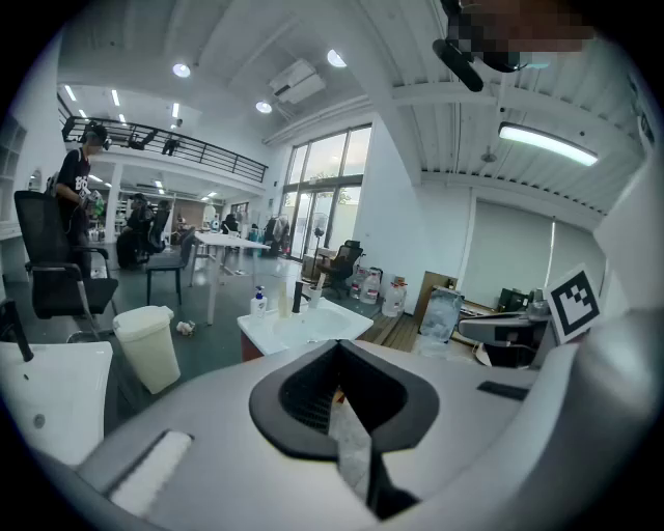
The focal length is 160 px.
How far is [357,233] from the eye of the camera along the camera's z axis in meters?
3.435

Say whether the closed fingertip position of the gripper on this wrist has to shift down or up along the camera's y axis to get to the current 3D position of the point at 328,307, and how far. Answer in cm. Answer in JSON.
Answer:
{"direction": "down", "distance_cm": 21.8}

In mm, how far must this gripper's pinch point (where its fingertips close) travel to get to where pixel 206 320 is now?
1609

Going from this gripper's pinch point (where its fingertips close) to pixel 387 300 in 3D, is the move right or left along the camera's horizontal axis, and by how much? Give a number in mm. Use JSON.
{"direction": "right", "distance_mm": 821}

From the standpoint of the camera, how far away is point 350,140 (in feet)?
12.516

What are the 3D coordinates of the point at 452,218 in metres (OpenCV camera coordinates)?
(2.136, -0.827, 2.369)

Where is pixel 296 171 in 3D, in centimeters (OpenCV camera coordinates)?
(-134.1, -328.5, 500.5)

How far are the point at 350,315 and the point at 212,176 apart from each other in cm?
592.0

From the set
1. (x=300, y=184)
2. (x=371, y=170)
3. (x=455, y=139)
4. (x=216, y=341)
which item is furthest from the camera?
(x=300, y=184)

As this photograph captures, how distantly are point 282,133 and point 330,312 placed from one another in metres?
6.338

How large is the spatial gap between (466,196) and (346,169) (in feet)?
9.864

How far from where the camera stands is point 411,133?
156.6 centimetres

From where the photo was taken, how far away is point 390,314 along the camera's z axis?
228.2 cm

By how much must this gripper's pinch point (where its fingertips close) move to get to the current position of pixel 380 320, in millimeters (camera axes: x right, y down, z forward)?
(641, 750, 1978)

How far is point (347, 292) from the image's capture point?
9.261 feet

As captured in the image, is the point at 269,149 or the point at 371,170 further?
the point at 269,149

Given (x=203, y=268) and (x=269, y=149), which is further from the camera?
(x=269, y=149)

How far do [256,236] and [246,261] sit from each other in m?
1.144

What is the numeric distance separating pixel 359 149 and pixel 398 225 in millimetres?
2516

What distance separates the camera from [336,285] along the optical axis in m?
2.714

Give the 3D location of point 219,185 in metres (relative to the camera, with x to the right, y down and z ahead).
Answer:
(-4.016, -2.777, 4.432)

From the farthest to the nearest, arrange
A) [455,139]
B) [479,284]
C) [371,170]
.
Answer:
[371,170] → [479,284] → [455,139]

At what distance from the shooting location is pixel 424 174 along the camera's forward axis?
8.362 feet

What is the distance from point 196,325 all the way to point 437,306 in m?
2.949

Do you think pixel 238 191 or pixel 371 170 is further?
pixel 238 191

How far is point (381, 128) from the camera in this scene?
9.919 ft

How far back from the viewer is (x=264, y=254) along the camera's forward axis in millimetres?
4781
